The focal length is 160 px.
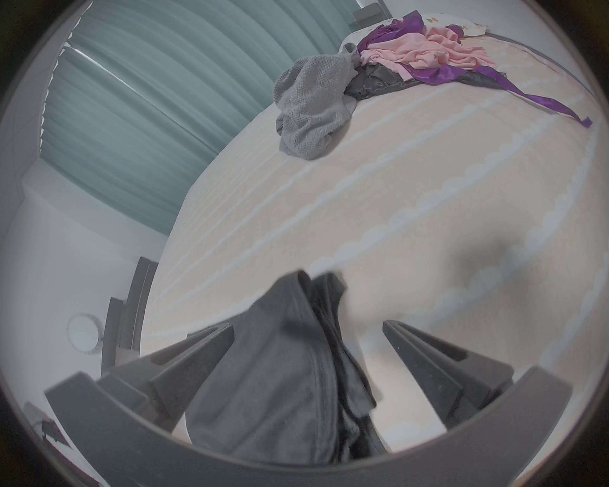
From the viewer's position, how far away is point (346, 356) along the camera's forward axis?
0.347 feet

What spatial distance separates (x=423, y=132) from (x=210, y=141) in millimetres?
1601

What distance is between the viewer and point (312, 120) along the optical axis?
0.194 meters

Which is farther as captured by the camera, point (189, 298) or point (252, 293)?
point (189, 298)

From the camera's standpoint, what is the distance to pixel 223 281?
0.815 ft

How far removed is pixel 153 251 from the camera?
176.1cm

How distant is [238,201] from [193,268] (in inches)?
8.14

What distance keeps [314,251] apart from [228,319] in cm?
15.3

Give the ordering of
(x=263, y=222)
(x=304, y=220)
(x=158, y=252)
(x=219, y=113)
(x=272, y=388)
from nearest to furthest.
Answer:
(x=272, y=388)
(x=304, y=220)
(x=263, y=222)
(x=219, y=113)
(x=158, y=252)

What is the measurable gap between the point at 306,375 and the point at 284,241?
0.144 meters

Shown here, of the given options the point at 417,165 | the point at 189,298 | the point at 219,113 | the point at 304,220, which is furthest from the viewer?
the point at 219,113

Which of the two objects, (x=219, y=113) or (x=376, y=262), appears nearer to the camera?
(x=376, y=262)

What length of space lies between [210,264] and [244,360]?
21.7 centimetres

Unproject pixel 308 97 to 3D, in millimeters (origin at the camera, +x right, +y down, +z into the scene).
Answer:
(7, -215, 191)

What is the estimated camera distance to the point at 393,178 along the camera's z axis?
0.147m

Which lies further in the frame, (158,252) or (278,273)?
(158,252)

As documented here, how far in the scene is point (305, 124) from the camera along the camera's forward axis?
0.200m

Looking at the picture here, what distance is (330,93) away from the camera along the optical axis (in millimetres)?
208

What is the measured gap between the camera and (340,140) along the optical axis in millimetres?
223

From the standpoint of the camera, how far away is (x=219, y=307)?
0.749ft

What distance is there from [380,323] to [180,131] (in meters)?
1.765

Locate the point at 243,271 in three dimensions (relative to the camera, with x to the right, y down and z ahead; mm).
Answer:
(-86, 40, 225)

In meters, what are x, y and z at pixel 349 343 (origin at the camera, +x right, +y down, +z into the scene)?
(0.035, 0.077, 0.113)
